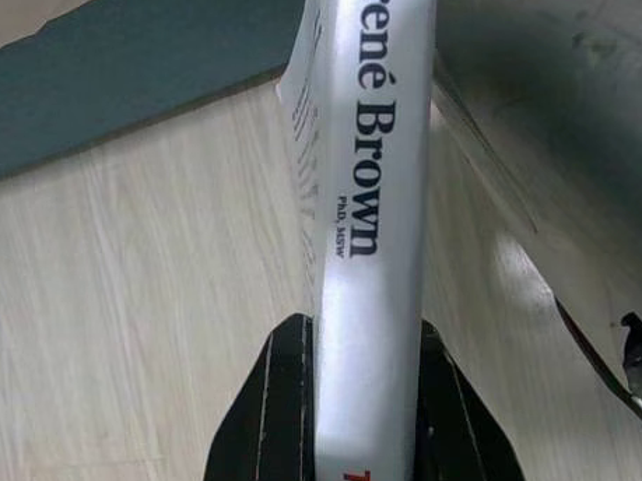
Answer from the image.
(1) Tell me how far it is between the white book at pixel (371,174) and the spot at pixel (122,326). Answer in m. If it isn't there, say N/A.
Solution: ~0.518 m
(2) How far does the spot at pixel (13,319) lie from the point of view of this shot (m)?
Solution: I'd estimate 0.586 m.
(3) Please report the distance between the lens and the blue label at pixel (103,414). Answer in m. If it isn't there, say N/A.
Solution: N/A
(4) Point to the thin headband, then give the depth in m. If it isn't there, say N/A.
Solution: N/A
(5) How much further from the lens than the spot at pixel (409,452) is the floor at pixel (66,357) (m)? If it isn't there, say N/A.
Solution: About 0.496 m further away.
